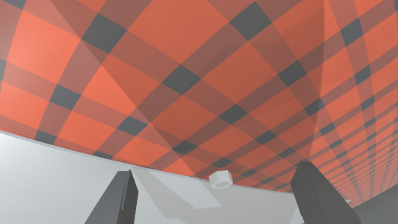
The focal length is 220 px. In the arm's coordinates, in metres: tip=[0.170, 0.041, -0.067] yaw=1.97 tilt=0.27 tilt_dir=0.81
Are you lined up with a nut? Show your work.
Nut: pixel (221, 177)
Where the gripper would land: (211, 152)
Error right in the picture ~ 0.006 m
Error up in the picture ~ -0.023 m
Picture right, in the arm's axes = (cos(yaw), sin(yaw)) = (cos(1.97), sin(1.97)) = (-0.389, 0.921)
Picture up, in the arm's axes = (-sin(yaw), cos(yaw)) = (-0.921, -0.389)
Move = error right * picture right + error up * picture up = 0.006 * (-0.389, 0.921) + (-0.023) * (-0.921, -0.389) = (0.019, 0.014) m
Target = tip + move = (0.170, 0.041) + (0.019, 0.014) = (0.189, 0.055) m
Distance to move = sqrt(0.019**2 + 0.014**2) = 0.024 m
Lined up (within 0.02 m)? 0.024 >= 0.02, so no
